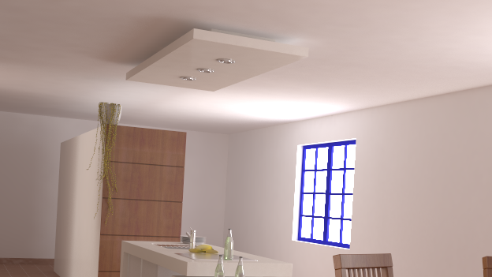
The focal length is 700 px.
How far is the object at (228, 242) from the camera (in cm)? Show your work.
Edge pixels: (230, 229), (227, 259)
Real size ≈ 23.2 cm
Apparent size = sqrt((230 - 227)^2 + (259 - 229)^2) = 30 px
Depth = focal length * real size / apparent size = 700 * 23.2 / 30 = 541.3 cm
